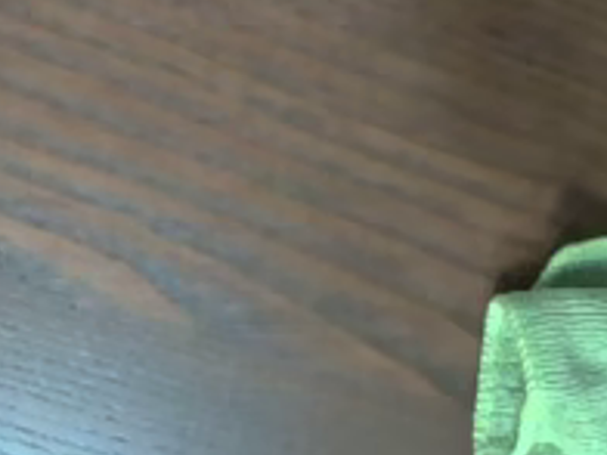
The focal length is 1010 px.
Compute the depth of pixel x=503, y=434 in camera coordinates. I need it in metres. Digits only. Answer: 0.285
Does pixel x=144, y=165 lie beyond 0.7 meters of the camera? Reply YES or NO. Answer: NO
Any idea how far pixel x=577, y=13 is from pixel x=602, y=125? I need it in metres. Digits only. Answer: 0.035
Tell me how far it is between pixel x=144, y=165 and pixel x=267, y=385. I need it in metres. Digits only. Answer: 0.072
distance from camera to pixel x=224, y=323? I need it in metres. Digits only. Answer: 0.293
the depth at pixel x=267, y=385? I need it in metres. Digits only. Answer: 0.293
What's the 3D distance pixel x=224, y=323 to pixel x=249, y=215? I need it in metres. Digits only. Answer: 0.032
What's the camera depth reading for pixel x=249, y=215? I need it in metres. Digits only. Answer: 0.293
